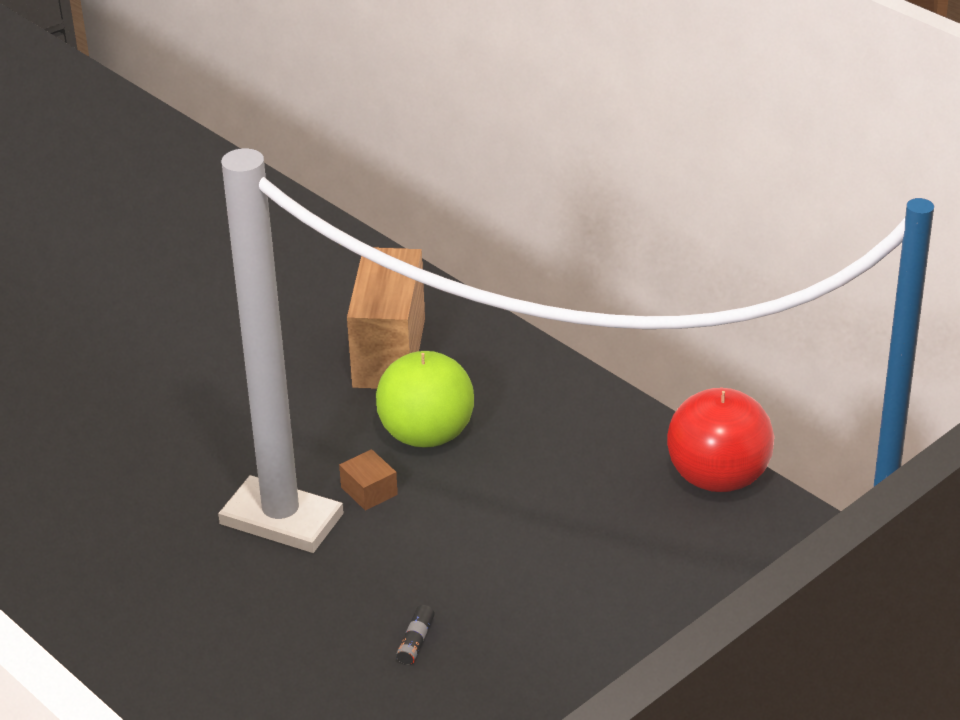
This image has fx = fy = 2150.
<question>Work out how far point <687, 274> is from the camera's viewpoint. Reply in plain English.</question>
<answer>Point <687, 274> is at a depth of 8 ft.</answer>
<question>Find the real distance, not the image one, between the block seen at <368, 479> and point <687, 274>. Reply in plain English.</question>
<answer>A string stretched from the block seen at <368, 479> to point <687, 274> would measure 2 ft.</answer>
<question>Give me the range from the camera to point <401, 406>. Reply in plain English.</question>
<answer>Point <401, 406> sits 6 ft from the camera.</answer>
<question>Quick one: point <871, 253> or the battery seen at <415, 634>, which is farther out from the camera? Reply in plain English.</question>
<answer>Between the battery seen at <415, 634> and point <871, 253>, the one lying at greater depth is the battery seen at <415, 634>.</answer>
